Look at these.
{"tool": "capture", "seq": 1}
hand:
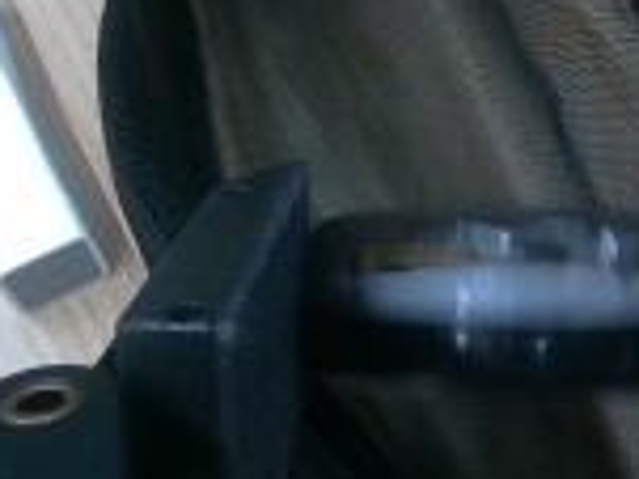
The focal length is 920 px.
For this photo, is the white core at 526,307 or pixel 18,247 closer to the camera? The white core at 526,307.
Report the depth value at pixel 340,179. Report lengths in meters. 0.209 meters.
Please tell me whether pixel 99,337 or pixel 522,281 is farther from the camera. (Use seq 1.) Pixel 99,337.
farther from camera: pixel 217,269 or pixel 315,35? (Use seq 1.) Pixel 315,35.
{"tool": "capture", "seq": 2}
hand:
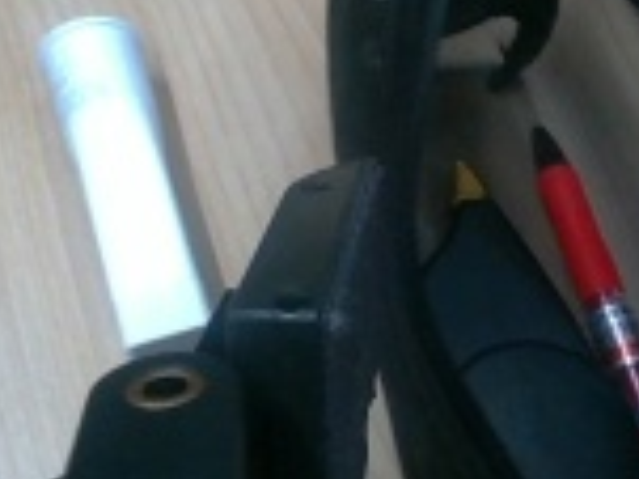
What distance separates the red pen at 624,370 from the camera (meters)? 0.210 meters.
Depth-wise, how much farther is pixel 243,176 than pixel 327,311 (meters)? 0.173 meters.
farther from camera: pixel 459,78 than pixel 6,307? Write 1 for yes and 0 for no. 1
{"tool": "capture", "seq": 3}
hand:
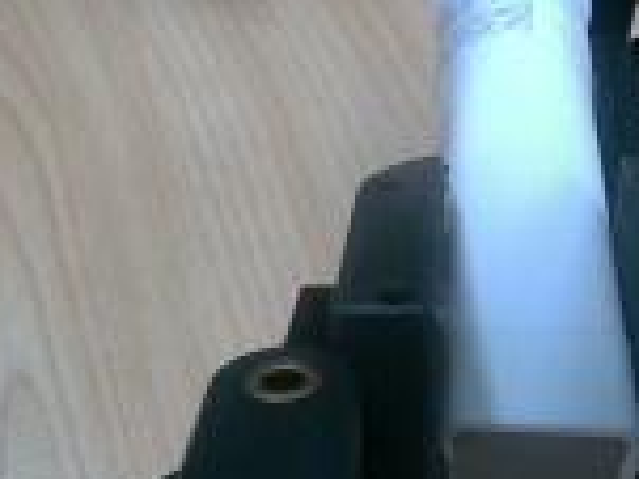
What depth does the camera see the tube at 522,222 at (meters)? 0.106 meters.
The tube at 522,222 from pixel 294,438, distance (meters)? 0.049 meters.
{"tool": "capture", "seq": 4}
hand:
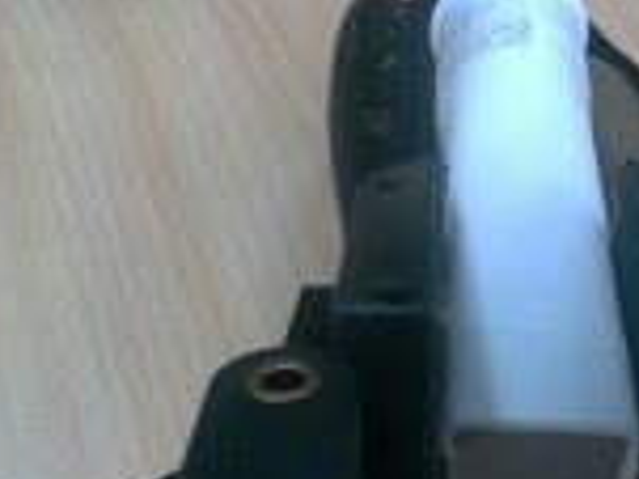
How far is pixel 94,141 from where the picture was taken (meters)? 0.261 meters.
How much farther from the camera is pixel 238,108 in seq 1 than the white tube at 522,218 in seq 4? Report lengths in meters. 0.114 meters.
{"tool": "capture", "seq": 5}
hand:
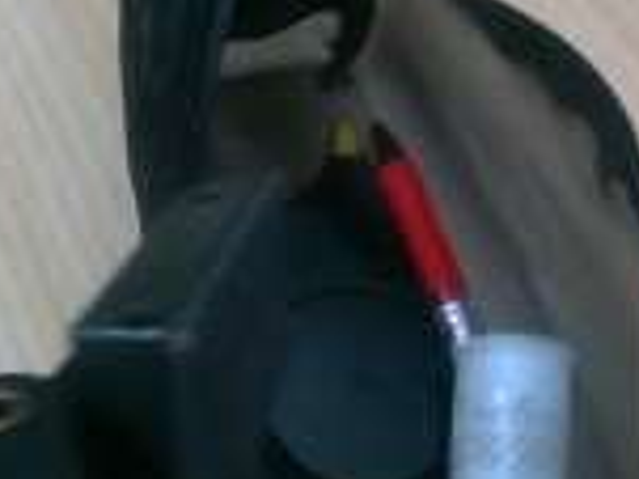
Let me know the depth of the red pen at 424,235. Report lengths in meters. 0.218 meters.
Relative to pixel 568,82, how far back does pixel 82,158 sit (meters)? 0.078 meters.
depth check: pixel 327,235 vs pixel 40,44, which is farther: Pixel 40,44.
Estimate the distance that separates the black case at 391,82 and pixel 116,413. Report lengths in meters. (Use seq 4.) 0.099 meters.
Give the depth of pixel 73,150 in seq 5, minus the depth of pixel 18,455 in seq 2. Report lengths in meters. 0.037 meters.
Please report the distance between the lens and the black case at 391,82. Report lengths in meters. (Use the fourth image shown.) 0.198 meters.
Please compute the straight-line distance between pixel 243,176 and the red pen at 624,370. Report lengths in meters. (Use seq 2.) 0.110 meters.
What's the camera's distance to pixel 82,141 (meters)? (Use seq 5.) 0.249 meters.
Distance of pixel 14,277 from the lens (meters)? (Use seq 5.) 0.228 meters.
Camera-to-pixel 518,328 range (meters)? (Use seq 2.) 0.216 meters.
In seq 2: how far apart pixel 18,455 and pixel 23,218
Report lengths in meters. 0.060 meters.
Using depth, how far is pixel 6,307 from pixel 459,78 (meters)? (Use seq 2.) 0.135 meters.
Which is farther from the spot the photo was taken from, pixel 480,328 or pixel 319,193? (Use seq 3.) Pixel 319,193.
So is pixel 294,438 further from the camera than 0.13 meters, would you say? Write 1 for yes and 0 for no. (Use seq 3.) 0
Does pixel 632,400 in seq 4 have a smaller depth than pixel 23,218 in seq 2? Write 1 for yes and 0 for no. 1
